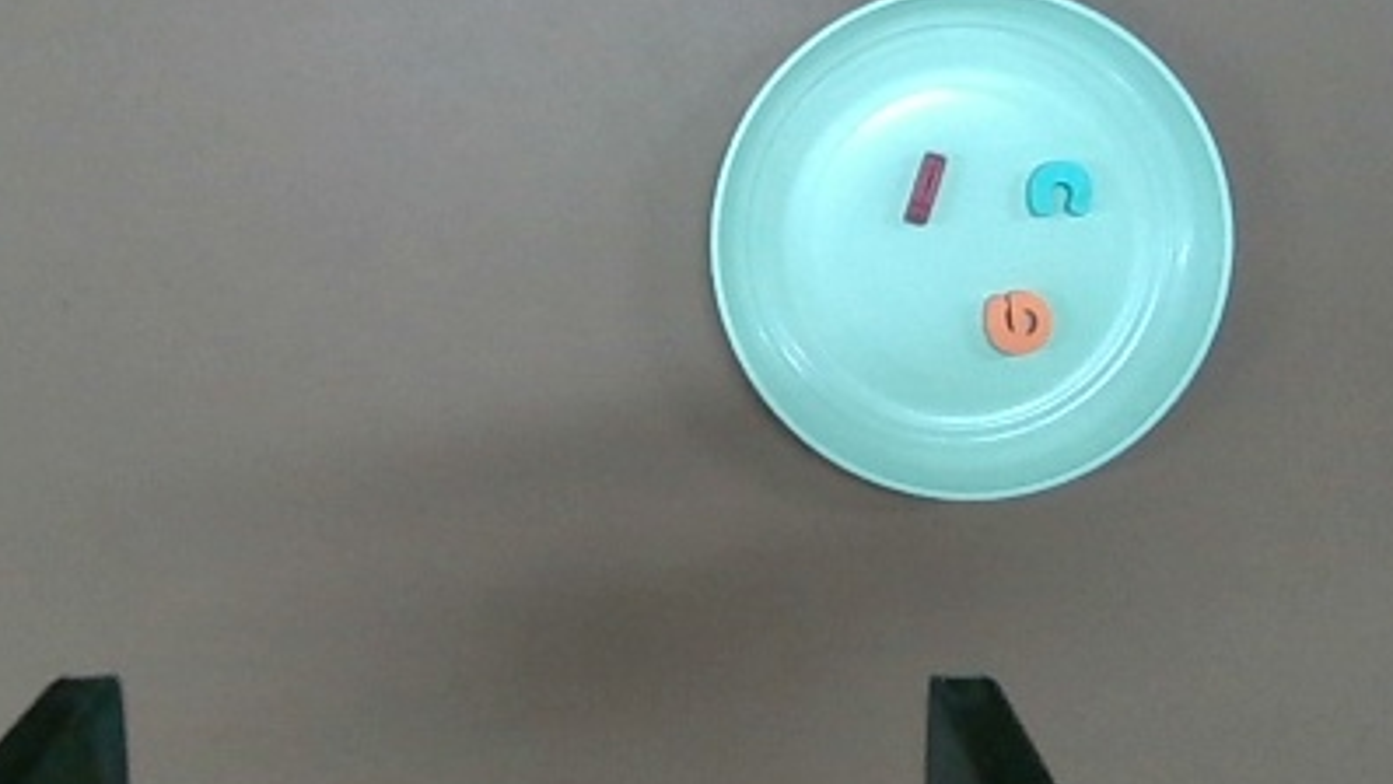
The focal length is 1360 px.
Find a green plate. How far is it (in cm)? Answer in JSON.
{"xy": [852, 302], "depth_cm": 53.1}
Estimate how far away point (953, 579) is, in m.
0.543
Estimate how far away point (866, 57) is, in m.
0.522
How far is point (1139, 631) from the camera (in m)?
0.541
